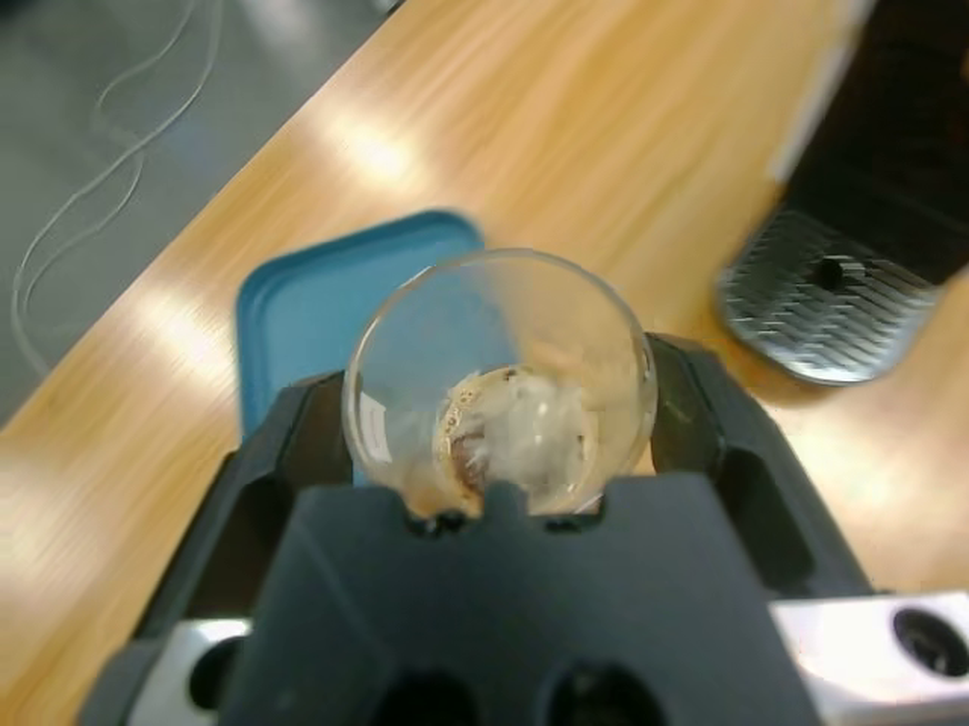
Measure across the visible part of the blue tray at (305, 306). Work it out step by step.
Real size ≈ 16.1 cm
Edges: (238, 361), (450, 213)
Apparent size = √((450 - 238)² + (361 - 213)²) = 259 px
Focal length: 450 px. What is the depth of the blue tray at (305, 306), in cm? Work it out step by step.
Distance = focal length · real size / apparent size = 450 · 16.1 / 259 = 28.0 cm
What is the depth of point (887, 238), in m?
0.204
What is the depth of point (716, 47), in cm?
28.9
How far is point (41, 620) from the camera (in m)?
0.267
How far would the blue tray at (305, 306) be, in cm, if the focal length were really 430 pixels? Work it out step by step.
Distance = focal length · real size / apparent size = 430 · 16.1 / 259 = 26.7 cm
